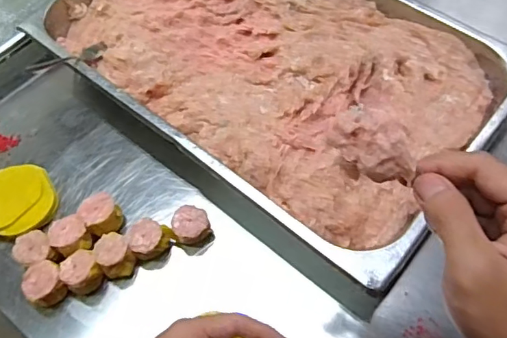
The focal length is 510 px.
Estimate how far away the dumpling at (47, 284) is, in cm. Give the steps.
Endpoints: (34, 263), (51, 307)
Physical span ≈ 4.6 cm
Span in pixels = √((51 − 34)² + (307 − 263)²) = 47 px
Depth = focal length × physical span ÷ span in pixels = 510 × 4.6 ÷ 47 = 49.9 cm
